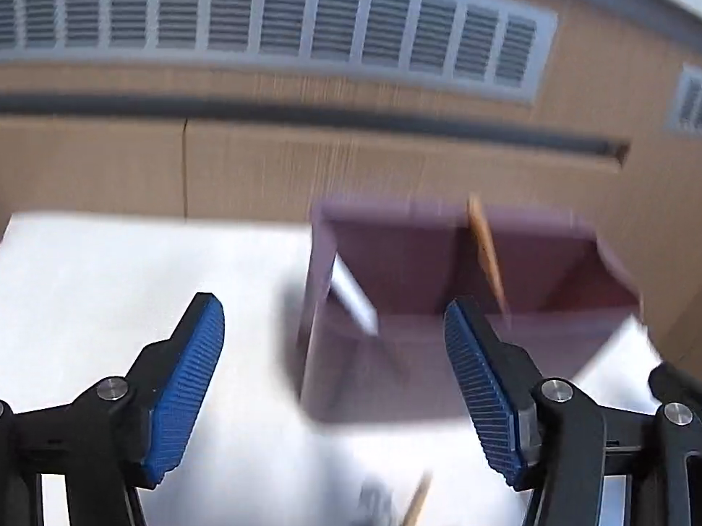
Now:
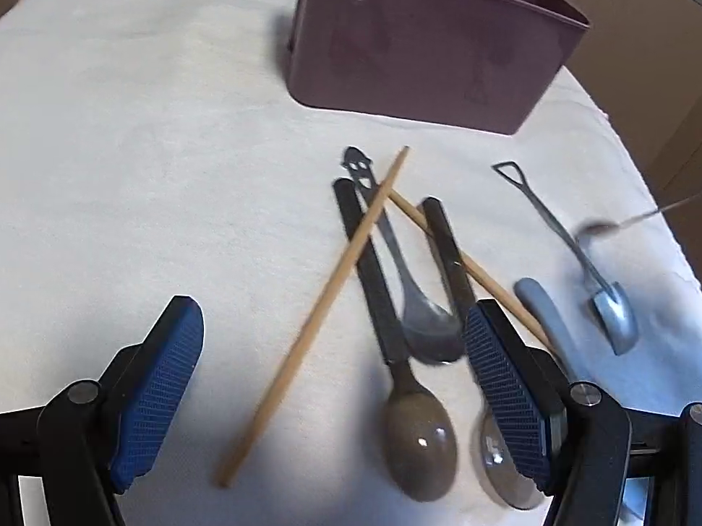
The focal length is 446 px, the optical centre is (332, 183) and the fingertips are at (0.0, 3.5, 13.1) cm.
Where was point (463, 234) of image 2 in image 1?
out of view
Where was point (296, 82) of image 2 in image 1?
[308, 399]
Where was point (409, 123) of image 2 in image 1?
[433, 433]
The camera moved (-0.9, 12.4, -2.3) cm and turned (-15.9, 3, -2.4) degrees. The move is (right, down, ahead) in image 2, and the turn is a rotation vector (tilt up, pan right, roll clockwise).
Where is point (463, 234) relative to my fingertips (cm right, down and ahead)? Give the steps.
In image 1: out of view, so can't triangulate
Depth by eye ≈ 23.8 cm
Right of the camera ≈ 7.2 cm
Down from the camera ≈ 2.8 cm
From the fingertips = (right, down, depth) - fingertips = (7.2, 2.8, 23.8) - (0.0, 3.5, 13.1) = (7.2, -0.7, 10.7) cm
Between the fingers? no
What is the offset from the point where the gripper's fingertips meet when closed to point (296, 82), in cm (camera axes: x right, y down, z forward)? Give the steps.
In image 1: (308, 399)
Lens distortion: too large to triangulate
Depth by eye ≈ 27.5 cm
Right of the camera = (x - centre x) × depth / focal length = (296 - 332) × 27.5 / 446 = -2.2 cm
Down from the camera = (y - centre y) × depth / focal length = (82 - 183) × 27.5 / 446 = -6.2 cm
From the fingertips = (right, down, depth) - fingertips = (-2.2, -6.2, 27.5) - (0.0, 3.5, 13.1) = (-2.2, -9.7, 14.4) cm
Between the fingers? no
